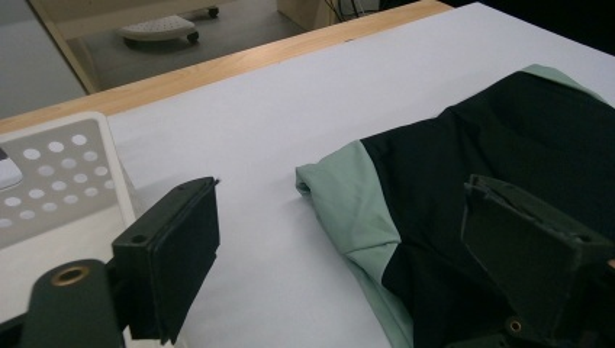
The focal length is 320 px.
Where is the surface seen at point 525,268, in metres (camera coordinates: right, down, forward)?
(0.050, 0.022, 0.072)

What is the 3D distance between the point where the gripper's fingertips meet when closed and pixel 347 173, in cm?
12.5

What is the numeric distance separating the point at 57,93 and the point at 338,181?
4.597 feet

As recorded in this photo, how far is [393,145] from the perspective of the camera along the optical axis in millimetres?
258

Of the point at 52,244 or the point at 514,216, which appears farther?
the point at 52,244

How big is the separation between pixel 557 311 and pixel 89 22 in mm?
1480

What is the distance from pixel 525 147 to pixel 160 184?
0.325 m

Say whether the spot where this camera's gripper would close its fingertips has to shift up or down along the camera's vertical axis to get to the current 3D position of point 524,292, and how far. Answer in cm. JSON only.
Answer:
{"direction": "down", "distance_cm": 2.0}

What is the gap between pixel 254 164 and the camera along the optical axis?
0.303 m

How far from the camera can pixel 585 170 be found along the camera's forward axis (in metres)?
0.264

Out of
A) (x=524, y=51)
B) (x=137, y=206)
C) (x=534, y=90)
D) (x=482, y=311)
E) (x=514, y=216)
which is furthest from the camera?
(x=524, y=51)

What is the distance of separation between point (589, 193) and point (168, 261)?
31.7 centimetres

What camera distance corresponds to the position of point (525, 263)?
0.072 meters

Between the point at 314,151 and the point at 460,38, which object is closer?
the point at 314,151

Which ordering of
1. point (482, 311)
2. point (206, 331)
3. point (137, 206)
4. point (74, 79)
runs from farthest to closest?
point (74, 79)
point (137, 206)
point (206, 331)
point (482, 311)

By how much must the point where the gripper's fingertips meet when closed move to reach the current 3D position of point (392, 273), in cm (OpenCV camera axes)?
(4.2, 5.3, 7.8)

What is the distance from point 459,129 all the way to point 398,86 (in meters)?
0.130

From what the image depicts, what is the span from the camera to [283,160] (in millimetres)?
306

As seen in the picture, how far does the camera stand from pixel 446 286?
0.597 ft

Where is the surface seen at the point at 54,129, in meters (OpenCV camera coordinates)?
(-0.175, -0.031, 0.215)

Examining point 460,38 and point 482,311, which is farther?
point 460,38

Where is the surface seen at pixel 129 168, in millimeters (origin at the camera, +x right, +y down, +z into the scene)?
(-171, -5, 301)

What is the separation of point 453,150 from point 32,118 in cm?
48.4

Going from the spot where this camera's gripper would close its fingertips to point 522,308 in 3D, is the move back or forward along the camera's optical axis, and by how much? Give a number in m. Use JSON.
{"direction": "back", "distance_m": 0.041}

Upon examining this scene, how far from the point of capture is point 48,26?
3.495 ft

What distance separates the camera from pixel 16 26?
1.009 metres

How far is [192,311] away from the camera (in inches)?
8.38
